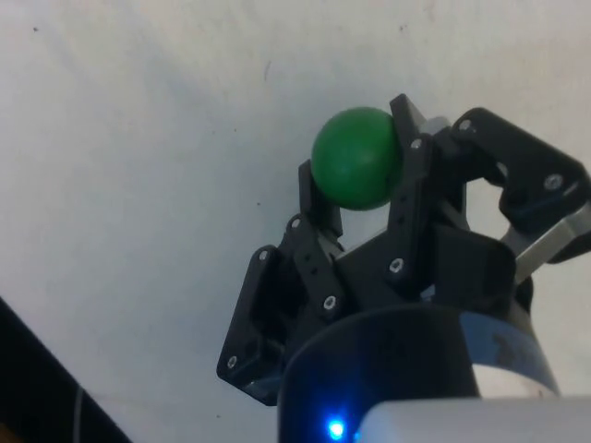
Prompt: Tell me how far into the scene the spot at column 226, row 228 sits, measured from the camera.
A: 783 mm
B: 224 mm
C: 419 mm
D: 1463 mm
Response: C

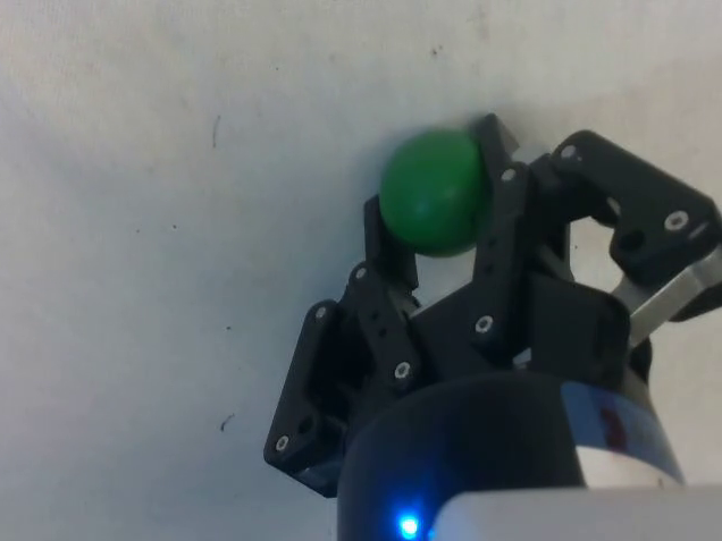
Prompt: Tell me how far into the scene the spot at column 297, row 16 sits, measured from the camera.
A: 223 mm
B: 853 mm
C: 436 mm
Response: A

